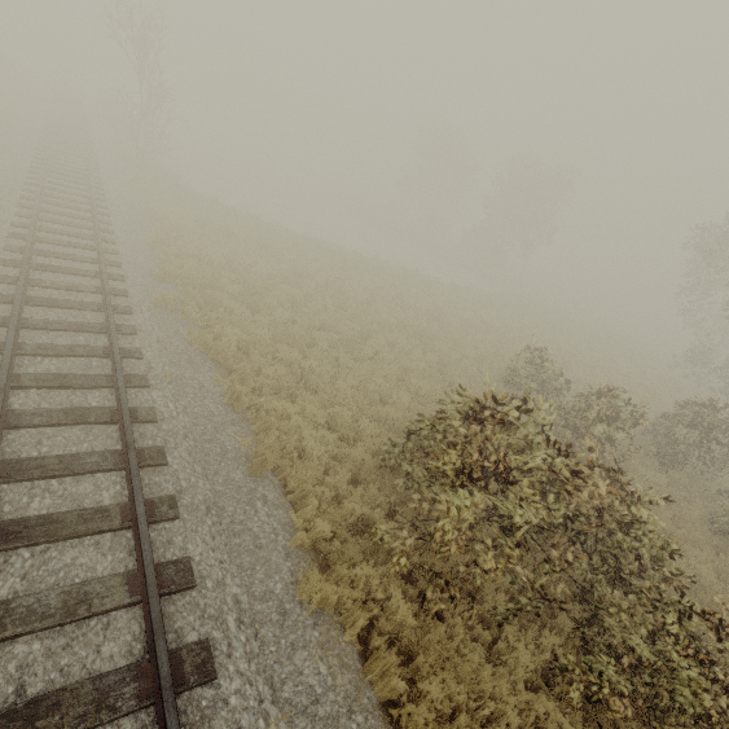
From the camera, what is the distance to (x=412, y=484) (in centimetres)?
747

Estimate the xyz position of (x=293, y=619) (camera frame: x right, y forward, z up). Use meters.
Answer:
(-0.87, 5.16, -3.16)

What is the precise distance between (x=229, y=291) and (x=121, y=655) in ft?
37.4

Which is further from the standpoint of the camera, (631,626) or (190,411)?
(190,411)

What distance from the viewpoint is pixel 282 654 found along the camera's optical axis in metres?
4.78

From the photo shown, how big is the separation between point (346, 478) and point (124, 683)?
459 cm

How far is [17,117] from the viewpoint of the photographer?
83.5 ft

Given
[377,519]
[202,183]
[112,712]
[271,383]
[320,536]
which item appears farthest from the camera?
[202,183]

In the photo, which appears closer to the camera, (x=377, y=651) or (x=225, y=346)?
(x=377, y=651)

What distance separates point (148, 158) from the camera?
26392 mm

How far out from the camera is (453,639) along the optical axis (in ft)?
19.6

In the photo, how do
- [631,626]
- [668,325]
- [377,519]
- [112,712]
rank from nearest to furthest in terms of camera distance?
1. [112,712]
2. [631,626]
3. [377,519]
4. [668,325]

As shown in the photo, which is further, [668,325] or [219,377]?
[668,325]

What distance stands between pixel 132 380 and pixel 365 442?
472 cm

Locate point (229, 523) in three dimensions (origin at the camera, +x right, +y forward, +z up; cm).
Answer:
(-193, 607, -230)

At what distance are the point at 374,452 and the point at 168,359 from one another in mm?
4917

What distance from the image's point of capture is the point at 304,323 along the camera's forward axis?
13726 millimetres

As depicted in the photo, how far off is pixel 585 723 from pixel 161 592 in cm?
564

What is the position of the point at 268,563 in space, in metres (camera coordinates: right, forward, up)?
(-1.29, 5.71, -2.72)

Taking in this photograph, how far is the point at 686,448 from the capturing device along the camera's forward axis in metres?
13.5
